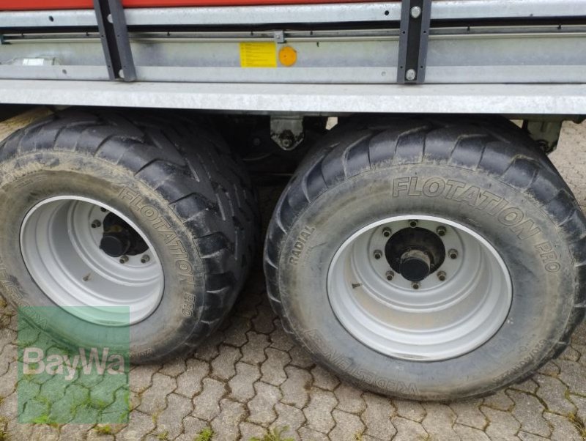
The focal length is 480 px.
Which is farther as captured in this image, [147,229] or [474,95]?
[147,229]

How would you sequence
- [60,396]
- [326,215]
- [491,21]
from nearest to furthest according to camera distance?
[491,21] < [326,215] < [60,396]

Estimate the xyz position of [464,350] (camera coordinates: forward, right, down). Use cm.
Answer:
(202, 73, 55)

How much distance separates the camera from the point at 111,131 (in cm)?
193

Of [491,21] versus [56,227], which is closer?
[491,21]

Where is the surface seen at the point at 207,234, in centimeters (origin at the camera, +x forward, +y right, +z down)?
(199, -36, 6)

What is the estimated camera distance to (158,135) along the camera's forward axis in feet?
6.52

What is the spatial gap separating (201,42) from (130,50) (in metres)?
0.27

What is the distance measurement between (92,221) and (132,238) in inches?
10.8

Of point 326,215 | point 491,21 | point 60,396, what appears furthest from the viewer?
point 60,396

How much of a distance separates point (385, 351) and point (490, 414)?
1.83 feet

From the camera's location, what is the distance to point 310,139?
301 centimetres

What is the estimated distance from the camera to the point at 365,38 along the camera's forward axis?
1584 millimetres

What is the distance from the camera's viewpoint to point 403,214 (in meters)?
1.78

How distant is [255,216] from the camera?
2.39m

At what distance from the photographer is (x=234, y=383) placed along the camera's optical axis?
2.30 m

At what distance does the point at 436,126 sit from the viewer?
5.66ft

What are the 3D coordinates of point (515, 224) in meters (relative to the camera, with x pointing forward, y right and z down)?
(1.70, 0.79, 0.01)

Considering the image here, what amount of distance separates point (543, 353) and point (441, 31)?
131cm

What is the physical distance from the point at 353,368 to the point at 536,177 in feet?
3.58

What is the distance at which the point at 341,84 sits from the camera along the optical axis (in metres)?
1.67

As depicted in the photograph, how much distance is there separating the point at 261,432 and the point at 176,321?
0.61m

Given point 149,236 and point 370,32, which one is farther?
point 149,236
